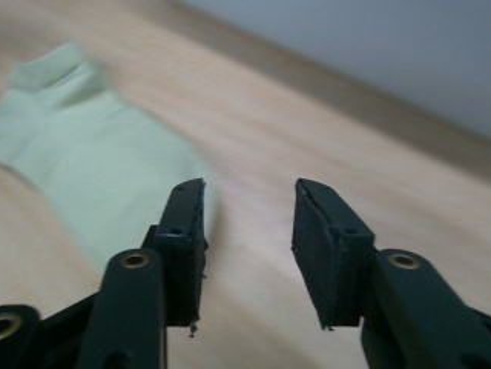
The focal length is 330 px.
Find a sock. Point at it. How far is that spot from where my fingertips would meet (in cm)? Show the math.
Where the fingertips would meet: pixel (248, 203), depth: about 11.2 cm
Sock: pixel (103, 160), depth: about 20.4 cm
Forward = object depth - fingertip depth = 20.4 - 11.2 = 9.2 cm
Right of the fingertips: about -8.1 cm
Down from the fingertips: about -2.1 cm
Straight-line distance = sqrt(forward^2 + right^2 + down^2) = sqrt(9.2^2 + (-8.1)^2 + (-2.1)^2) = 12.4 cm
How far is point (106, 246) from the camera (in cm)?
17.8
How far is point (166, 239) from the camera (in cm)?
7.3
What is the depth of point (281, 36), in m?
0.206
